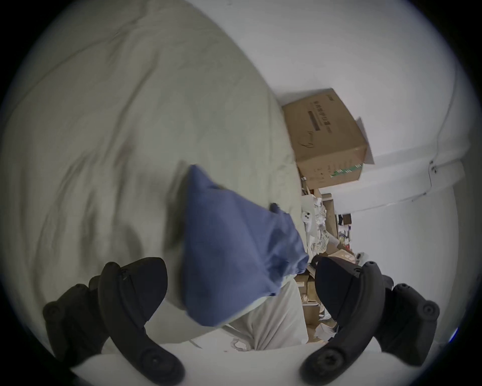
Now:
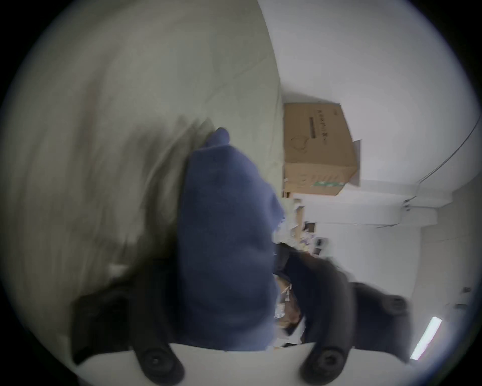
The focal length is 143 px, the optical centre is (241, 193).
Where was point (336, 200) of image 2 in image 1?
[360, 184]
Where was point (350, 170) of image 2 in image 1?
[361, 150]
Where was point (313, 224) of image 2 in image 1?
[349, 215]
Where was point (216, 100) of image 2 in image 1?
[203, 141]
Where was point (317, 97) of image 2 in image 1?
[310, 90]
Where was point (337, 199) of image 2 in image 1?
[361, 183]
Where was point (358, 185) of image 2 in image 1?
[373, 162]
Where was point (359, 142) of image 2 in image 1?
[360, 119]
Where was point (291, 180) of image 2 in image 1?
[310, 177]
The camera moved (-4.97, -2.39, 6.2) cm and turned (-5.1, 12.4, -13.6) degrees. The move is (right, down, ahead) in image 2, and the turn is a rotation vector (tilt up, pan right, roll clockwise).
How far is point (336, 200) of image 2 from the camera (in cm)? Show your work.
Same point in image 1: (360, 184)
Lens distortion: too large to triangulate
Depth by eye: about 274.5 cm
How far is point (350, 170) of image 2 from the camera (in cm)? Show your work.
Same point in image 1: (361, 150)
Lens distortion: too large to triangulate
Depth by eye: about 71.1 cm
